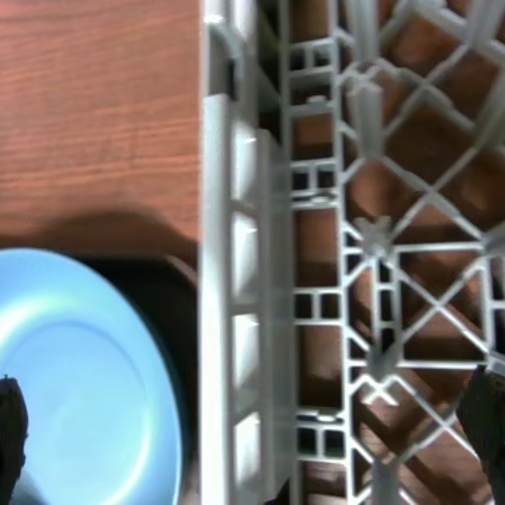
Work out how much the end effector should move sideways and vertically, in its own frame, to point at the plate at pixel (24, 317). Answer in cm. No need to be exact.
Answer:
Left by 14 cm / down by 9 cm.
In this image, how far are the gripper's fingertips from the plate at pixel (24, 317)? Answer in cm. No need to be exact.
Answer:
Roughly 24 cm.
